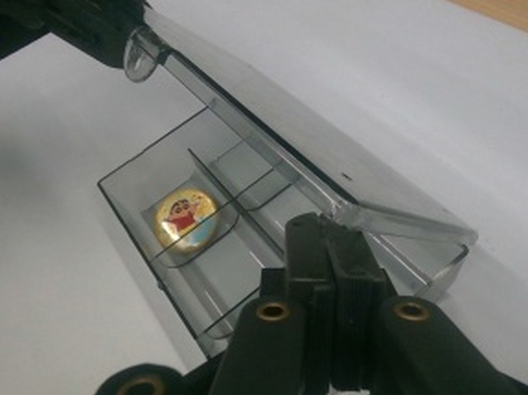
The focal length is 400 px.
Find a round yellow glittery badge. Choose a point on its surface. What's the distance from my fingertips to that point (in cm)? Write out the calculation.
Where the fingertips would meet: pixel (307, 243), depth: about 11.2 cm
Round yellow glittery badge: pixel (184, 223), depth: about 26.3 cm
Forward = object depth - fingertip depth = 26.3 - 11.2 = 15.1 cm
Right of the fingertips: about -6.9 cm
Down from the fingertips: about -0.5 cm
Distance = sqrt(forward^2 + right^2 + down^2) = sqrt(15.1^2 + (-6.9)^2 + (-0.5)^2) = 16.6 cm
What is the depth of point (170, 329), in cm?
24.0
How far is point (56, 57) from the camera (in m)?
0.429
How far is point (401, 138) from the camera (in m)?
0.277
